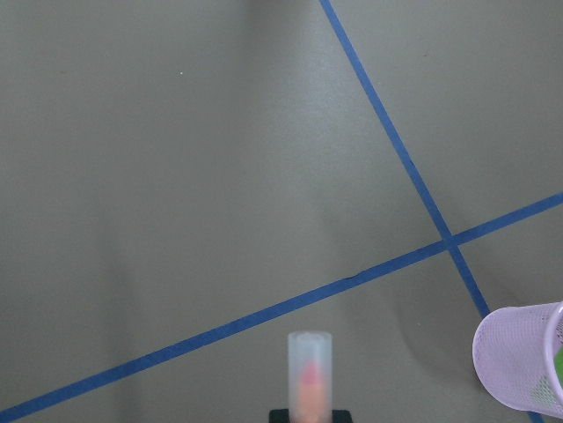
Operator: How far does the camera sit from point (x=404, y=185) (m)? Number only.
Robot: 0.384
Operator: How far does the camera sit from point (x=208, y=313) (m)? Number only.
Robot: 0.341
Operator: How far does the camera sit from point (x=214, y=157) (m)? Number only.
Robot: 0.381
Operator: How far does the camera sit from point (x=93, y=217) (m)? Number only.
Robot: 0.359
